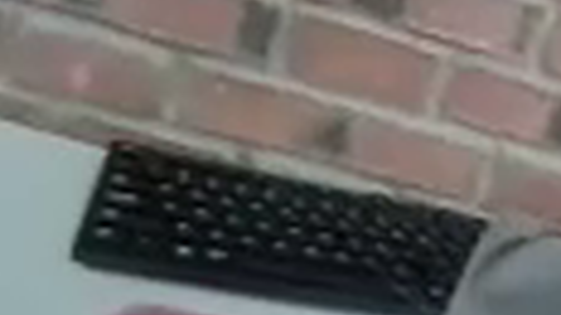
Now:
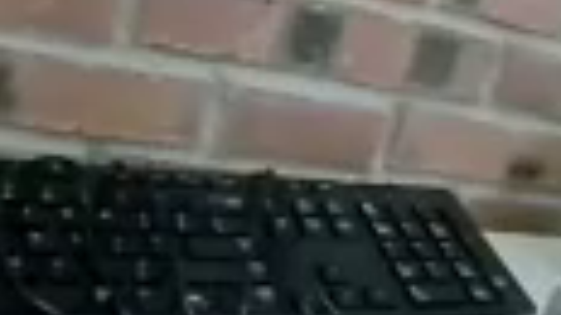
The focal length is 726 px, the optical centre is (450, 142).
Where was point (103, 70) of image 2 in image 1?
[416, 133]
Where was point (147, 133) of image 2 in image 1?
[439, 185]
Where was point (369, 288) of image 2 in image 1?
out of view
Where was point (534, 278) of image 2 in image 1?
out of view
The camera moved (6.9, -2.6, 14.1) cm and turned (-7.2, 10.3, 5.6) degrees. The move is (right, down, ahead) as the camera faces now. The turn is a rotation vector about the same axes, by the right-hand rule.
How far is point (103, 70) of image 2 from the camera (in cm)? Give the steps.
Match in image 1: (416, 133)
Lens distortion: too large to triangulate
Depth by eye ≈ 38.7 cm
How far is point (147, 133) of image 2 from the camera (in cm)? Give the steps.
Match in image 1: (439, 185)
Lens distortion: too large to triangulate
Depth by eye ≈ 41.5 cm
